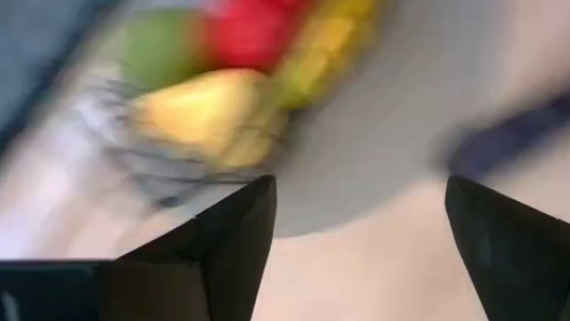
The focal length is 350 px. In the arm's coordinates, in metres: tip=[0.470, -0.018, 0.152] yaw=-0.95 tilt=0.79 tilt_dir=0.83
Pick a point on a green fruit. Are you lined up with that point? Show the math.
Green fruit: pixel (163, 61)
Spot straight below the gripper: (385, 247)
Gap right in the picture ≈ -0.144 m
Gap up in the picture ≈ 0.124 m
Picture right, in the arm's axes = (cos(yaw), sin(yaw)) = (cos(-0.95), sin(-0.95)) = (0.582, -0.813)
Picture up, in the arm's axes = (-sin(yaw), cos(yaw)) = (0.813, 0.582)
Move = gap right × picture right + gap up × picture up = -0.144 × (0.582, -0.813) + 0.124 × (0.813, 0.582) = (0.017, 0.189) m
New position = tip + move = (0.470, -0.018) + (0.017, 0.189) = (0.487, 0.171) m
Length of the move = √(0.017² + 0.189²) = 0.190 m
Lined up (within 0.02 m)? 0.190 ≥ 0.02, so no
